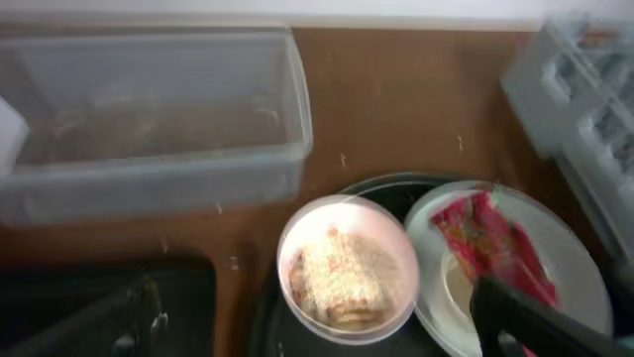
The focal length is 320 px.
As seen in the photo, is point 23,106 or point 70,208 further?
point 23,106

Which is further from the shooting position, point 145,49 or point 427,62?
point 427,62

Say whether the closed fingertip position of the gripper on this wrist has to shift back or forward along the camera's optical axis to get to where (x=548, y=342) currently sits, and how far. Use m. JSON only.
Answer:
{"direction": "back", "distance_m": 0.030}

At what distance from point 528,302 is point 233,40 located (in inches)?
14.74

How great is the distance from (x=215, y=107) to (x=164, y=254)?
0.202 meters

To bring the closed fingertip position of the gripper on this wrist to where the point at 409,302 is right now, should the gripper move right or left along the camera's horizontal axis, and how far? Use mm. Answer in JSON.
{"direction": "right", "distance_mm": 77}

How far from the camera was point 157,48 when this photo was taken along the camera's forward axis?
1.168ft

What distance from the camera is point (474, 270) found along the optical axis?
9.19 inches

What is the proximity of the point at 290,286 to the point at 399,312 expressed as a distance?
0.094 metres

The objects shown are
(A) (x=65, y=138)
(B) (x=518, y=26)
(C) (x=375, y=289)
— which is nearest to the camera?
(C) (x=375, y=289)

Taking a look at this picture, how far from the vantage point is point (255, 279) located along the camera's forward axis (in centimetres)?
30.7

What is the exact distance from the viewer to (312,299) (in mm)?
269

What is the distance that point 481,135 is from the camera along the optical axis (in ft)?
1.438

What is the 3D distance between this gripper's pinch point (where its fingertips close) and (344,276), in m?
0.197

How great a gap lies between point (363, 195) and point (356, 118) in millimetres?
131

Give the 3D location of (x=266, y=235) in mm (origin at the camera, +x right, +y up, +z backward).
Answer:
(-53, -58, -333)

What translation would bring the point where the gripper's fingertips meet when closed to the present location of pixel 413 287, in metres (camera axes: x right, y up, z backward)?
(0.082, -0.058, -0.178)

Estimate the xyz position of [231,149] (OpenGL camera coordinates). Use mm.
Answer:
(-104, 36, -388)

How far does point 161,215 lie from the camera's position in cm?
33.6

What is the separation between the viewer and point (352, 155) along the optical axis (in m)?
0.401

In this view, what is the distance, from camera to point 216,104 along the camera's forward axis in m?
0.427

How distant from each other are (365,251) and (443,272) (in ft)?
0.271

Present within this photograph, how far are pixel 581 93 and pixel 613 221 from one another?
14.9 cm

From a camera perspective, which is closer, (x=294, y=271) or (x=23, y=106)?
(x=294, y=271)

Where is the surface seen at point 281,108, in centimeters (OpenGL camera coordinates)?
(-4.8, 9.4, -42.8)

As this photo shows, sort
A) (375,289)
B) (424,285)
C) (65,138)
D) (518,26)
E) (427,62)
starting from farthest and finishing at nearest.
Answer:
(518,26) > (427,62) > (65,138) > (424,285) > (375,289)

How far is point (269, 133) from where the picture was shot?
0.406 metres
